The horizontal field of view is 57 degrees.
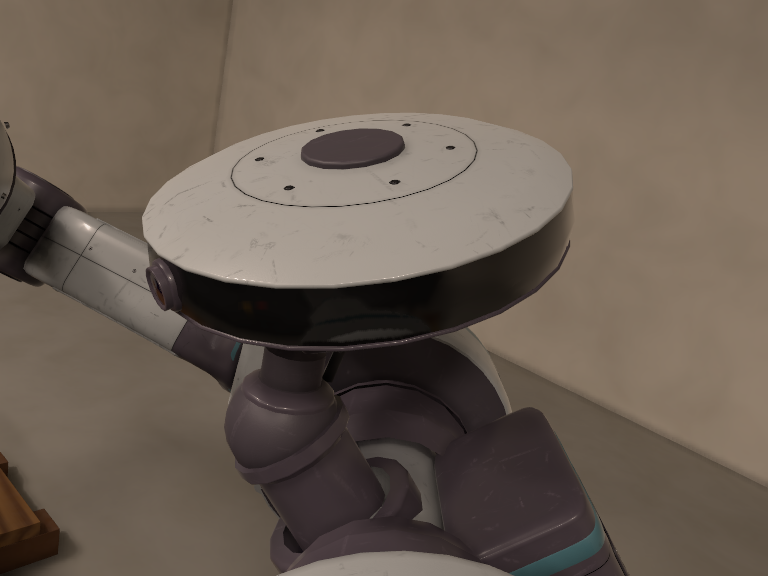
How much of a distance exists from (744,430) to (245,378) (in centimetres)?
316.5

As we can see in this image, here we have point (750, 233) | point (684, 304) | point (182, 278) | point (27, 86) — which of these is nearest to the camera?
point (182, 278)

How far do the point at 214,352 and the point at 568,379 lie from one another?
3175mm

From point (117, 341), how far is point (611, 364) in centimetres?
232.5

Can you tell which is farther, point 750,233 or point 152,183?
point 152,183

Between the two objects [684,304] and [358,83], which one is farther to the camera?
[358,83]

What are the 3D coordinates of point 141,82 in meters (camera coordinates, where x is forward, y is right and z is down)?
(4.990, -1.716, -1.455)

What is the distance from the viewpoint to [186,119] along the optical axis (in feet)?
17.514

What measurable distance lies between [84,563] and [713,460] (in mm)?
2628

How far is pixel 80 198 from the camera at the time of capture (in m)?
4.960

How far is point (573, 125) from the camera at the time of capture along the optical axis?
11.488ft

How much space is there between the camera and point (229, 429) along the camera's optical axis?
0.421 metres

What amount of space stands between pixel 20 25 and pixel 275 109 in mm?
1656

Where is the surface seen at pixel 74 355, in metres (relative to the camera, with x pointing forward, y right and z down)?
(2.903, -1.275, 0.278)

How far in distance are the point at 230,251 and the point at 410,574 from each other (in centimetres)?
16.2

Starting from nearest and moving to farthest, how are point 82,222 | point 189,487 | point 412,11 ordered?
point 82,222
point 189,487
point 412,11

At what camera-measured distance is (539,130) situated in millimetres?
3631

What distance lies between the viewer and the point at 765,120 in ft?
9.581

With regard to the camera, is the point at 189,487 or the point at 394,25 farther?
the point at 394,25

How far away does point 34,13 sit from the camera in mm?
4354

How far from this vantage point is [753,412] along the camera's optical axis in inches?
119.68

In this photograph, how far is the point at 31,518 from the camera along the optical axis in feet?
5.789

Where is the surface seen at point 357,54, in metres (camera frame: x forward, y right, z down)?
(4.459, -0.168, -1.477)
